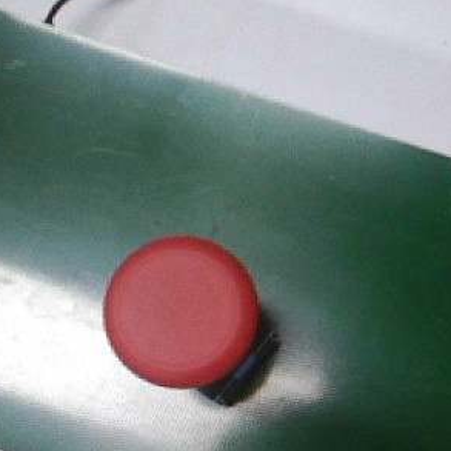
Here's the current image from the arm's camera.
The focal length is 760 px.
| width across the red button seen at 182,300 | 0.033 m |
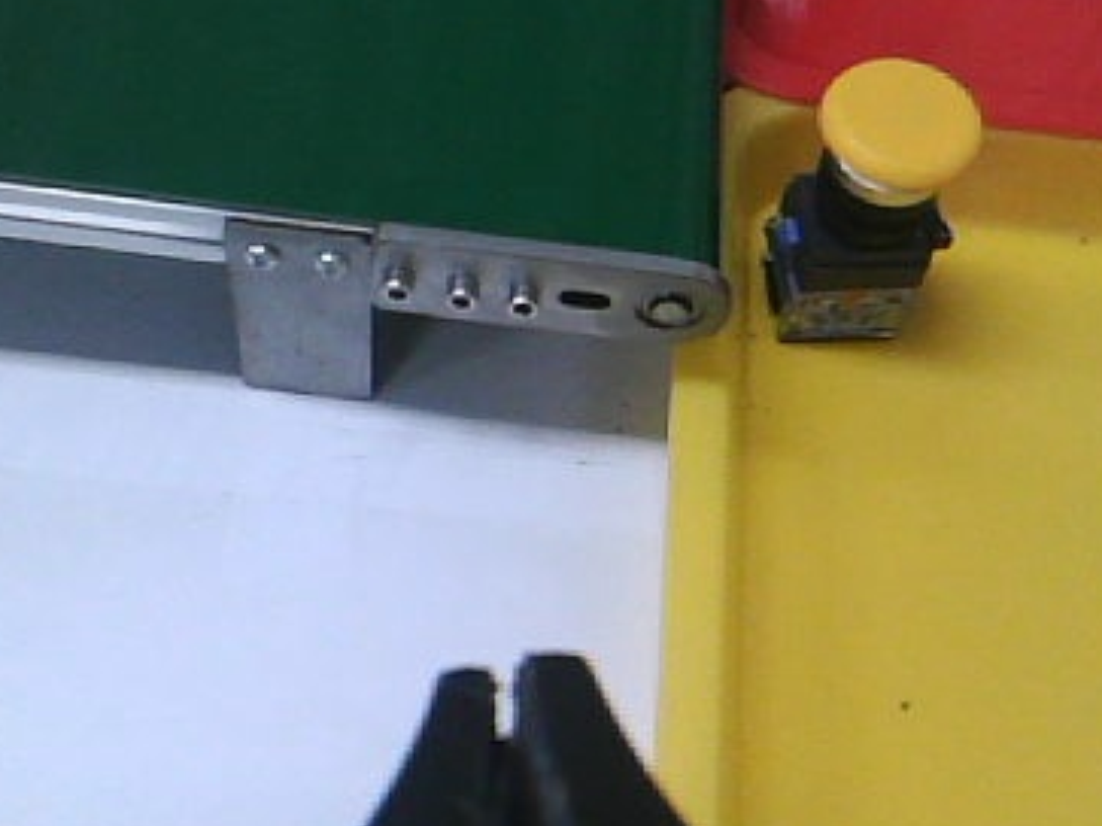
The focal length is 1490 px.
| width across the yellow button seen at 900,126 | 0.036 m |
